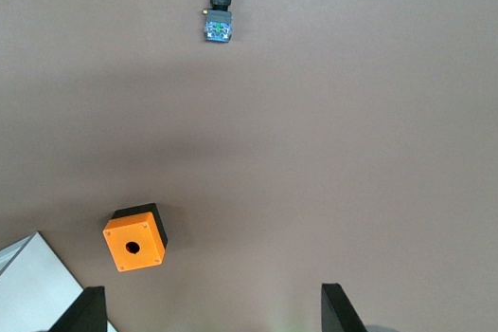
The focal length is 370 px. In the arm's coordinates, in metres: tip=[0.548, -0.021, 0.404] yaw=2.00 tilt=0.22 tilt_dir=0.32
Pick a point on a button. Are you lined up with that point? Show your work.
Button: pixel (219, 9)
Where the gripper would land: (233, 108)
Error right in the image ≈ -0.017 m
Error up in the image ≈ 0.138 m
Image right, in the arm's axes = (cos(yaw), sin(yaw)) = (cos(2.00), sin(2.00)) = (-0.416, 0.909)
Image up, in the arm's axes = (-sin(yaw), cos(yaw)) = (-0.909, -0.416)
Move = error right · image right + error up · image up = -0.017 · (-0.416, 0.909) + 0.138 · (-0.909, -0.416) = (-0.118, -0.073) m
Target = tip + move = (0.548, -0.021) + (-0.118, -0.073) = (0.430, -0.094) m
Length of the move = √((-0.118)² + (-0.073)²) = 0.139 m
Lined up (within 0.02 m)? 0.139 ≥ 0.02, so no
